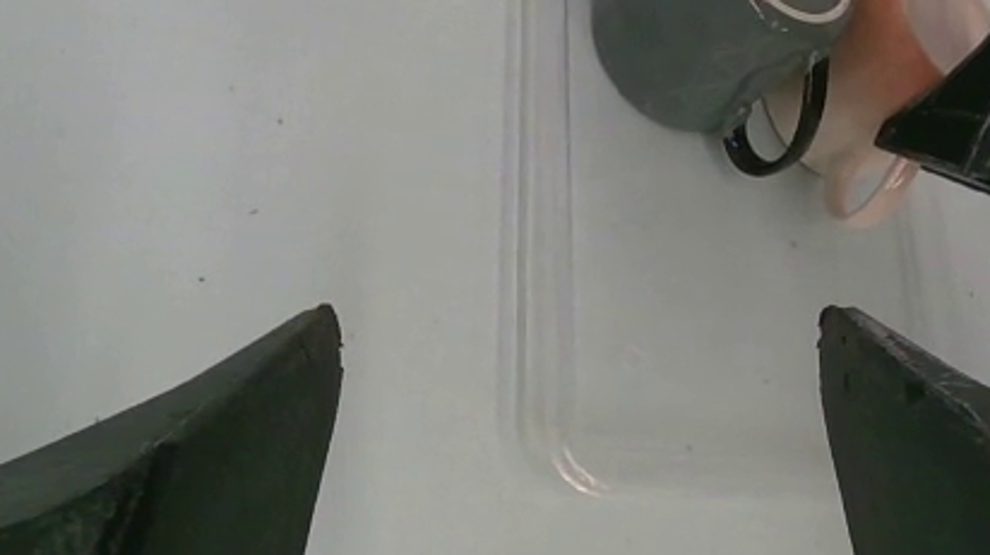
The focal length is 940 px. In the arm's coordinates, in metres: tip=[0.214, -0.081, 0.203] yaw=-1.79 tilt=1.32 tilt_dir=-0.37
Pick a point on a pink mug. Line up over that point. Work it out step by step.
Pink mug: pixel (919, 18)
Spot straight below the gripper: (284, 473)
Offset right in the image ≈ 0.237 m
Offset up in the image ≈ 0.205 m
Image right, in the arm's axes = (cos(yaw), sin(yaw)) = (cos(-1.79), sin(-1.79)) = (-0.217, -0.976)
Image up, in the arm's axes = (-sin(yaw), cos(yaw)) = (0.976, -0.217)
Move = offset right × image right + offset up × image up = 0.237 × (-0.217, -0.976) + 0.205 × (0.976, -0.217) = (0.149, -0.276) m
New position = tip + move = (0.214, -0.081) + (0.149, -0.276) = (0.363, -0.357) m
Distance to move = √(0.149² + (-0.276)²) = 0.314 m
Already lined up (within 0.02 m)? 0.314 ≥ 0.02, so no
